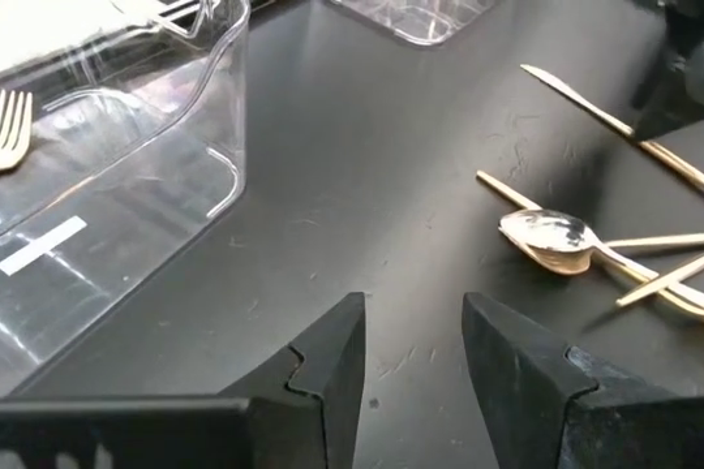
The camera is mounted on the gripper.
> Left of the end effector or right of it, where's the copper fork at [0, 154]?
Relative to the gripper, the copper fork at [0, 154] is on the left.
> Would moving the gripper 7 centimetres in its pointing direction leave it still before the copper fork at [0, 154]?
Yes
